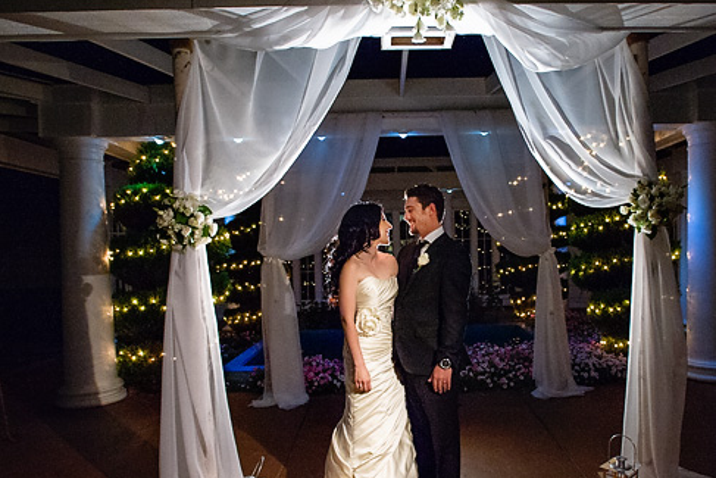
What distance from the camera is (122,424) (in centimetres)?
533

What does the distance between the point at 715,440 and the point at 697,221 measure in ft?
9.24

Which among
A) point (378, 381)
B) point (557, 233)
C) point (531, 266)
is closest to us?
point (378, 381)

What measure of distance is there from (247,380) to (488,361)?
2.99m

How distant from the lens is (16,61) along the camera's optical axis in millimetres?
4742

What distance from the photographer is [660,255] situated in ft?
10.2

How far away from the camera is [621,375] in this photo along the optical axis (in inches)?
236

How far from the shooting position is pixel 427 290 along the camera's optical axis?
9.50ft

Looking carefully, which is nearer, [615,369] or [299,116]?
[299,116]

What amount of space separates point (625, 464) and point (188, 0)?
3.46 m

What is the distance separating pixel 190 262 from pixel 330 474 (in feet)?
4.79

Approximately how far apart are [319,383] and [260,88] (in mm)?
3846

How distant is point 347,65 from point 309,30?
1.36 feet

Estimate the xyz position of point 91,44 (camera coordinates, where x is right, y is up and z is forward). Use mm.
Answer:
(-2171, 1587, 4844)

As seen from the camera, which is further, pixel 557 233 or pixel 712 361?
pixel 557 233

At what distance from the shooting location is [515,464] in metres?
3.75

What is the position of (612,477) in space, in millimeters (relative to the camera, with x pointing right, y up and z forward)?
(1377, -1288, 2745)

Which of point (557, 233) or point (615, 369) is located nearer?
point (615, 369)

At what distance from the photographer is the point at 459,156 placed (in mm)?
5790

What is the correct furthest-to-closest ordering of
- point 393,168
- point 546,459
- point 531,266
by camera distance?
point 393,168 > point 531,266 > point 546,459

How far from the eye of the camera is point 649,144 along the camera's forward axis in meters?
3.11

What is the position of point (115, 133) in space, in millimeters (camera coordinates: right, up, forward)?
(-2566, 1114, 6192)

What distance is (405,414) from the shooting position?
297 cm
